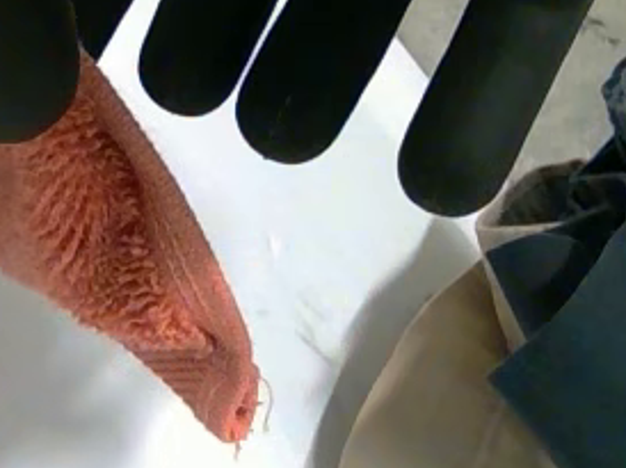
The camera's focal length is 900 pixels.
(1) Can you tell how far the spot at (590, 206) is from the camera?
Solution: 25.3 cm
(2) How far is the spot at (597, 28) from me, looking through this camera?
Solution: 61.7 cm
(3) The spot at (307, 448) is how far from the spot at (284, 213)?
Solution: 10.0 cm
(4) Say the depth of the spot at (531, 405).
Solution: 19.6 cm
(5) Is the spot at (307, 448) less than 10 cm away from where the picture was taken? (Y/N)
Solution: N
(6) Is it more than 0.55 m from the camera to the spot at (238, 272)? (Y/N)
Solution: N
